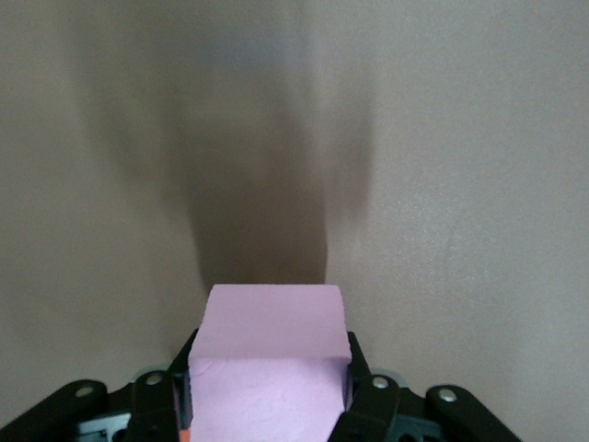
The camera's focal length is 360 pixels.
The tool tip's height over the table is 1.9 inches.
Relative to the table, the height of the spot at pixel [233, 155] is 0.0 inches.
